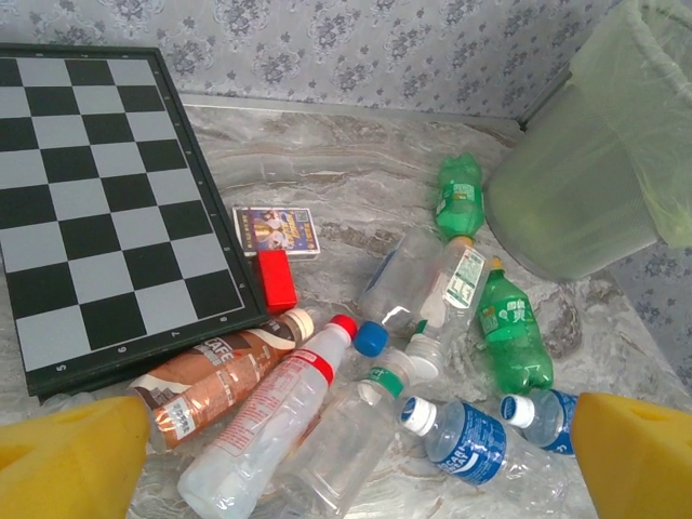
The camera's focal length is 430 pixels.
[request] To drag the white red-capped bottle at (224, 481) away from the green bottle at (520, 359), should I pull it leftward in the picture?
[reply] Yes.
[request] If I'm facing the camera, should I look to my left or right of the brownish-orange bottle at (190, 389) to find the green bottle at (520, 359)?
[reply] Left.
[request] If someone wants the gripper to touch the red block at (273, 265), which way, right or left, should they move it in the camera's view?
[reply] Left.
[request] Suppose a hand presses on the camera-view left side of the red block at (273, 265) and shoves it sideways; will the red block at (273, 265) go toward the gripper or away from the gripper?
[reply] Toward the gripper.
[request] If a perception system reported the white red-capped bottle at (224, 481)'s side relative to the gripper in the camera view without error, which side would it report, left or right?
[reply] Left.
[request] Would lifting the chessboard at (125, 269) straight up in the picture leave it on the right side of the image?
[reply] No.
